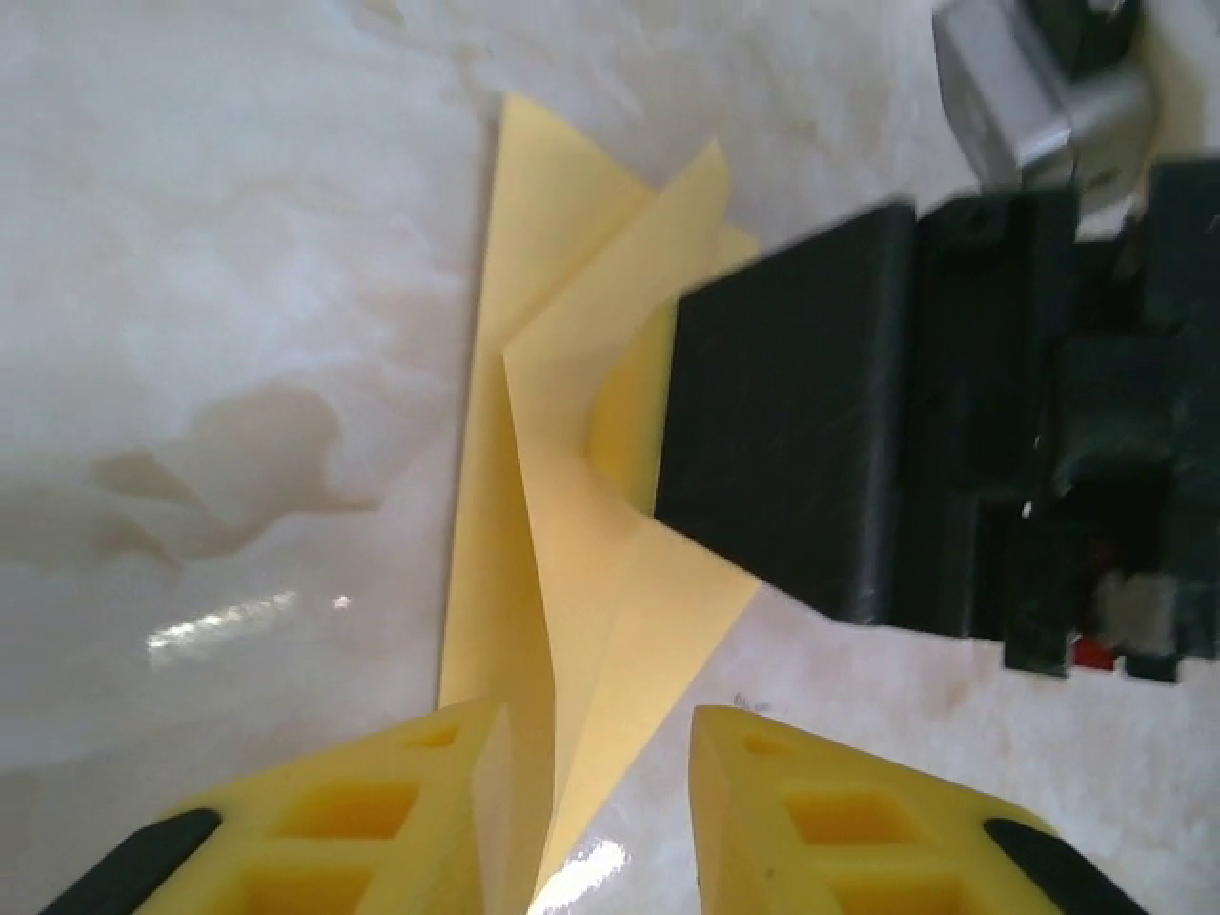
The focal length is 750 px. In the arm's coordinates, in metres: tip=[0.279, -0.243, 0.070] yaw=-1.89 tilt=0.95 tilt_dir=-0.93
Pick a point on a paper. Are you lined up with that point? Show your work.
Paper: at (572, 572)
Spot straight below the gripper: (408, 717)
Gap right in the image ≈ 0.035 m
Gap up in the image ≈ 0.029 m
Image right, in the arm's axes = (cos(yaw), sin(yaw)) = (cos(-1.89), sin(-1.89)) = (-0.314, -0.949)
Image up, in the arm's axes = (-sin(yaw), cos(yaw)) = (0.949, -0.314)
Move = gap right × image right + gap up × image up = 0.035 × (-0.314, -0.949) + 0.029 × (0.949, -0.314) = (0.017, -0.042) m
New position = tip + move = (0.279, -0.243) + (0.017, -0.042) = (0.296, -0.285) m
Distance to move = √(0.017² + (-0.042)²) = 0.045 m
Lined up (within 0.02 m)? 0.045 ≥ 0.02, so no
